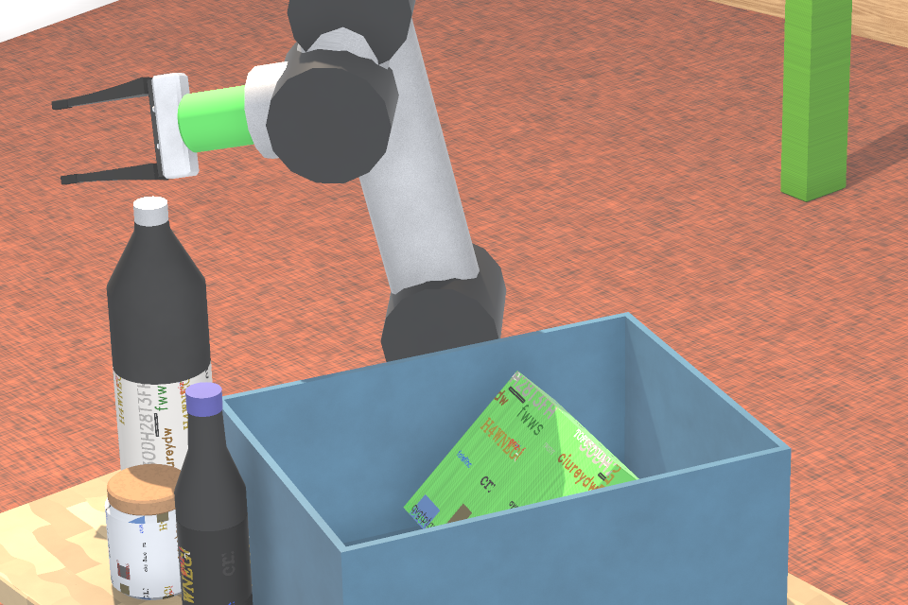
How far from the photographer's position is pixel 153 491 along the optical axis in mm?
2533

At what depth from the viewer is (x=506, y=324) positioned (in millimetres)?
4600

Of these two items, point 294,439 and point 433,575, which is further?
point 294,439

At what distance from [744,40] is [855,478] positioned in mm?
1835

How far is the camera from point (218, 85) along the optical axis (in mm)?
5613

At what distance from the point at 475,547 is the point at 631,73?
3.366 meters

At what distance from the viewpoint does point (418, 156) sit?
2.651 metres

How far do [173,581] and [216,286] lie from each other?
222.7cm

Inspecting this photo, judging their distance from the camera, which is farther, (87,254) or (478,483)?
(87,254)

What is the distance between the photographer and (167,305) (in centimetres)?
256.7

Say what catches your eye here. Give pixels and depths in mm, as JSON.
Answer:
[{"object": "jar", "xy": [143, 531], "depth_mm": 2525}]

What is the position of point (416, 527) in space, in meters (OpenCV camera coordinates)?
(-0.034, 0.205, 2.659)

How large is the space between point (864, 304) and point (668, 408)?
2.072 meters

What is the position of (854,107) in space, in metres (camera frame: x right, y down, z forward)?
(0.742, -0.362, 5.430)

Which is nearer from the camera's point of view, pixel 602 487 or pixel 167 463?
pixel 602 487

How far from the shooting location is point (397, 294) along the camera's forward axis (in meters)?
2.715

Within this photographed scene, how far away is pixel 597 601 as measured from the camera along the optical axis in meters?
2.403

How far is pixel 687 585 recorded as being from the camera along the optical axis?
243.5 cm
